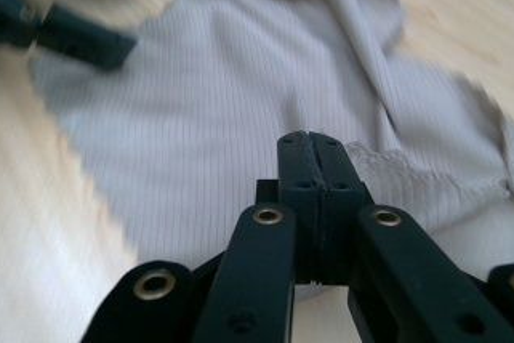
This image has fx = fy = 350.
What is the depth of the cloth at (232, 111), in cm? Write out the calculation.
Real size ≈ 24.4 cm
Edges: (47, 104), (511, 122)
Size in the image = √((511 − 47)² + (122 − 104)²) = 464 px
Distance = focal length × real size ÷ size in the image = 350 × 24.4 ÷ 464 = 18.4 cm
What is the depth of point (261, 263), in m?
0.059
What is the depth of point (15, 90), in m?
0.177
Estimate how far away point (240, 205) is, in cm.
15.4
